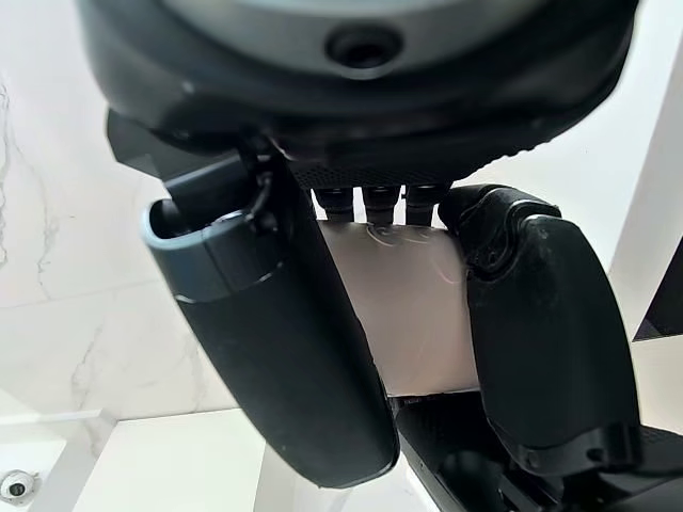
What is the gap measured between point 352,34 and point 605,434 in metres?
0.093

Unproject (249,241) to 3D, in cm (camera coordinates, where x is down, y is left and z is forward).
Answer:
(-0.4, 1.6, 5.6)

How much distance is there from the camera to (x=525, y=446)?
82 mm

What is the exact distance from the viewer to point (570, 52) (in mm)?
43

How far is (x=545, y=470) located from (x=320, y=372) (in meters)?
0.060

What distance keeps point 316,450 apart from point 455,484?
0.190 ft

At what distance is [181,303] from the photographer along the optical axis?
0.194 ft

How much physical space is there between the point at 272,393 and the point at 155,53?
0.061 meters

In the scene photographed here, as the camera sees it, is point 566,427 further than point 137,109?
Yes

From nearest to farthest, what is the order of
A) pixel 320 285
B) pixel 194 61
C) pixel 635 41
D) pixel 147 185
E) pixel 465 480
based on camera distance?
pixel 194 61, pixel 320 285, pixel 465 480, pixel 635 41, pixel 147 185

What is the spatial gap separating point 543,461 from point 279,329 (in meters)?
0.071

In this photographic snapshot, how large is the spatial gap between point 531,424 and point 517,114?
0.074 meters

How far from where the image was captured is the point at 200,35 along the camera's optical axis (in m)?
0.041

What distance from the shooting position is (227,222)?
0.179 ft

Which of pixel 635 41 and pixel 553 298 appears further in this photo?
pixel 635 41

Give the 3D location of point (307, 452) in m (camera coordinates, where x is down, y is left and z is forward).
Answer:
(0.044, 0.007, 0.076)

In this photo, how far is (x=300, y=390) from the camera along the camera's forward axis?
0.225ft

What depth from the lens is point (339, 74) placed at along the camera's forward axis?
0.147 ft

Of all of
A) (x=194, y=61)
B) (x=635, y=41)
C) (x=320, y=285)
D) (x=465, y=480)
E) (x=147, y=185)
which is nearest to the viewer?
(x=194, y=61)

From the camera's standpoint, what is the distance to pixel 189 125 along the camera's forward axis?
0.168 ft

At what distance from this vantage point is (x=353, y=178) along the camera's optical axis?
7.7 cm

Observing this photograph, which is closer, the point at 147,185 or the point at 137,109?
the point at 137,109

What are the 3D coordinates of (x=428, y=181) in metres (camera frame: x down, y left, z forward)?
(-0.021, -0.022, 0.080)
